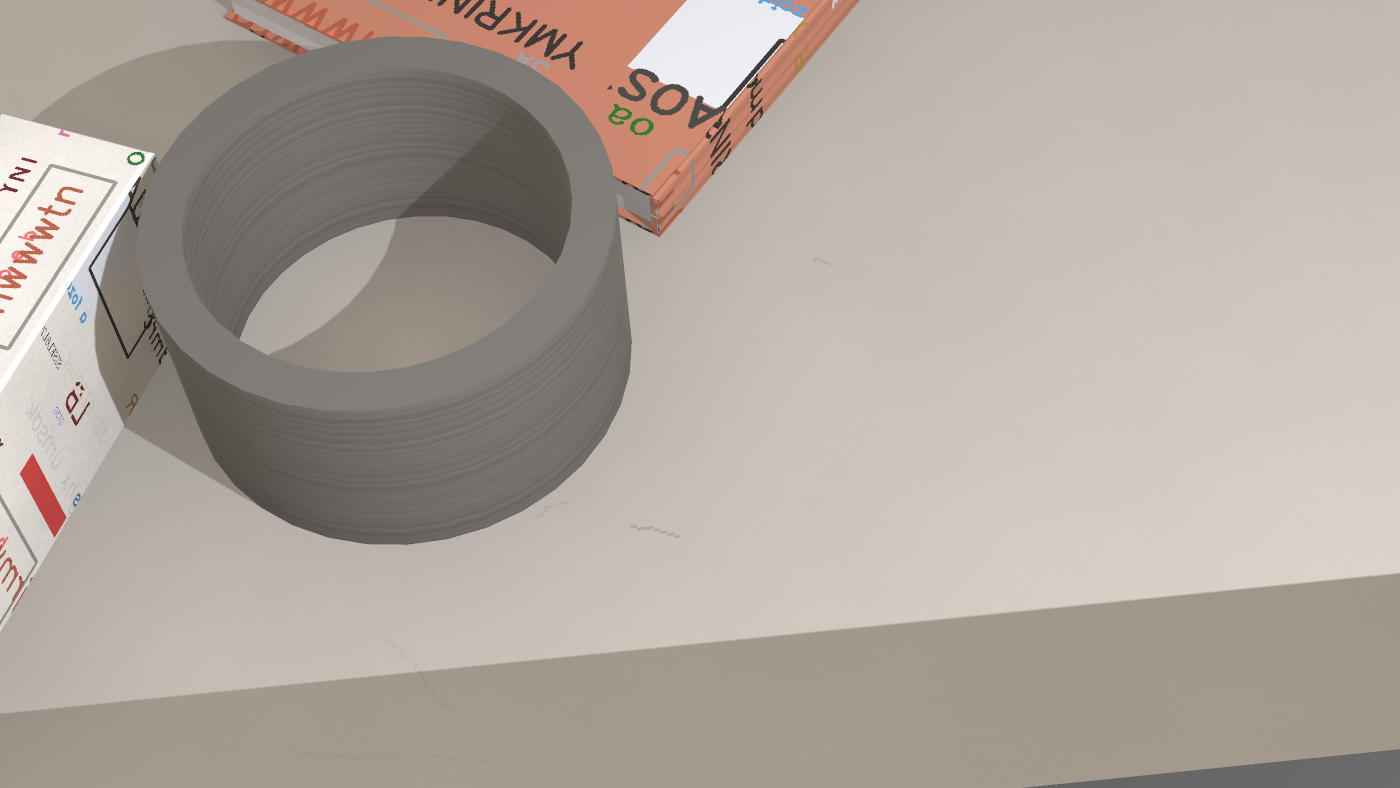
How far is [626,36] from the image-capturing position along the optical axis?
19.58 inches

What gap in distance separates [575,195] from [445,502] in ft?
0.214

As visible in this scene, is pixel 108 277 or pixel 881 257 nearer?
pixel 108 277

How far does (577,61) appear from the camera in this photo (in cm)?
49.4

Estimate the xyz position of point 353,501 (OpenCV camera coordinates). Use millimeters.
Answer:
(-67, 21, 427)

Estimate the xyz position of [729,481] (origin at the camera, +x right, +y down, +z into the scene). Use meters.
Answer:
(0.006, 0.018, 0.446)

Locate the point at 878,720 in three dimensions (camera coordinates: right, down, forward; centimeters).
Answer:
(3.4, 6.2, 41.4)

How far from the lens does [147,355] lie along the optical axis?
459 millimetres

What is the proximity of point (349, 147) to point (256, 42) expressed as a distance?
0.070 meters

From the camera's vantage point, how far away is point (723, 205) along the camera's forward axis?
0.486 meters

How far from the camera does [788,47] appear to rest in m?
0.496

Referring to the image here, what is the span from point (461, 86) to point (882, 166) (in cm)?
10.0

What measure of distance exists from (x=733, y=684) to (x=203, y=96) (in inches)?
7.73

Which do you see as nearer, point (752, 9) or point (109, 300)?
point (109, 300)

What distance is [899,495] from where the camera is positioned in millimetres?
442

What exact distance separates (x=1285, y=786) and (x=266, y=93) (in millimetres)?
300

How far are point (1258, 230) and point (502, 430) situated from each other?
175mm

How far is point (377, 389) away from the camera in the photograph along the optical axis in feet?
1.322

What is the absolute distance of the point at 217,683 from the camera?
0.424 metres

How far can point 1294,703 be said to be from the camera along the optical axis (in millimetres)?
413

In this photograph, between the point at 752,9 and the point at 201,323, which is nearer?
the point at 201,323
